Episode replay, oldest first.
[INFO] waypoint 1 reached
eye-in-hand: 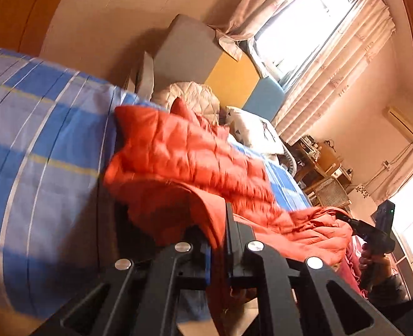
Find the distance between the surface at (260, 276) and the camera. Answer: 2.5 inches
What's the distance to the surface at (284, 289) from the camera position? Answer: 2.1 inches
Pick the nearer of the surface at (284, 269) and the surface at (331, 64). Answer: The surface at (284, 269)
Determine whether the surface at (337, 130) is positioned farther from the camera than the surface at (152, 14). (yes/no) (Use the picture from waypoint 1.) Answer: Yes
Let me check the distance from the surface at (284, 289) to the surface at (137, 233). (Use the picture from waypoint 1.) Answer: 9.3 inches
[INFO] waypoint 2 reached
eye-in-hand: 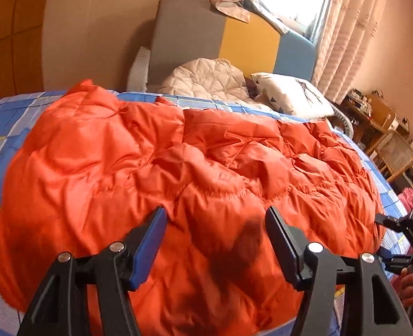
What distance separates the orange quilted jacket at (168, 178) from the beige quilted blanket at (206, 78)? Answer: 30.1 inches
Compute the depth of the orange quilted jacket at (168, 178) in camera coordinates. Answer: 5.6 inches
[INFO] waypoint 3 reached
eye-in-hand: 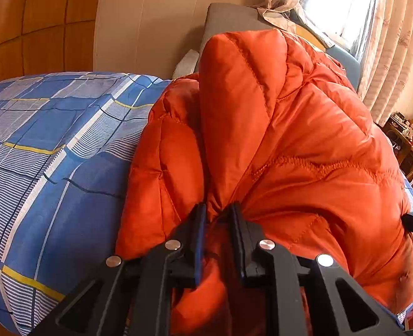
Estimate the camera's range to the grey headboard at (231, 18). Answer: 31.7 inches
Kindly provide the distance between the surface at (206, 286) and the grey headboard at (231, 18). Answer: 44.5 inches
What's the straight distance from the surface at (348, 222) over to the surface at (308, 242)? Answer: 1.1 inches
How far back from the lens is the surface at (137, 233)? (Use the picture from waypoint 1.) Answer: 9.8 inches
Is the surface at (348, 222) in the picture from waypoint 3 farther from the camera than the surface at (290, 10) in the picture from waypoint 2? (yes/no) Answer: No
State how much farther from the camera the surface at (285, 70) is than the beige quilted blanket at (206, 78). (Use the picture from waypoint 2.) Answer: 10.3 inches
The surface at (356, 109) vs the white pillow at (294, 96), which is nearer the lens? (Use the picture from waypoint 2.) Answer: The white pillow at (294, 96)
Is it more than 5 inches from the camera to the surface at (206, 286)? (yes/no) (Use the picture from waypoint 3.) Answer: No
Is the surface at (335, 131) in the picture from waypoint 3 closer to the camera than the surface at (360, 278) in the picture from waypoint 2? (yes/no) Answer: No
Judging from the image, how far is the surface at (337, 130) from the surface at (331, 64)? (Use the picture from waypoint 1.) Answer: 48.6 inches
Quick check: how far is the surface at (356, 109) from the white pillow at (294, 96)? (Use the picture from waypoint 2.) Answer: 45.5 inches
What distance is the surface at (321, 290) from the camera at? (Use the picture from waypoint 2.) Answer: 1.8 inches
